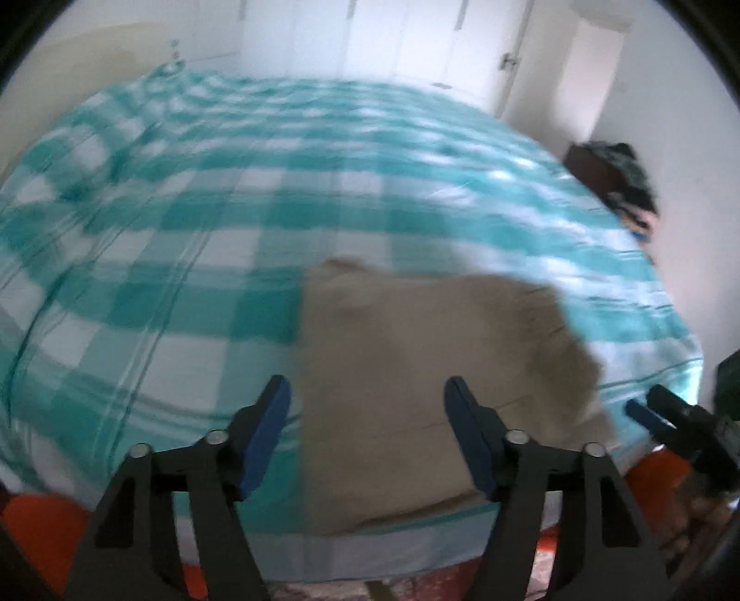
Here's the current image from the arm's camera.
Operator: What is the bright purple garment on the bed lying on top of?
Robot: The garment is beige, not purple; it lies on a checked cover.
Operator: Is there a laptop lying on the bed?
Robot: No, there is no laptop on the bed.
Operator: Estimate the real-world distance between the beige woven cotton pants at (430, 384) and the teal-and-white checked cover at (185, 259). Give it in cm.
Robot: 32.4 centimeters
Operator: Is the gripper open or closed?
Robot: The gripper is open, with its two fingers spread apart.
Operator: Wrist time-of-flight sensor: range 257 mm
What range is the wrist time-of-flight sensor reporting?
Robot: 257 mm
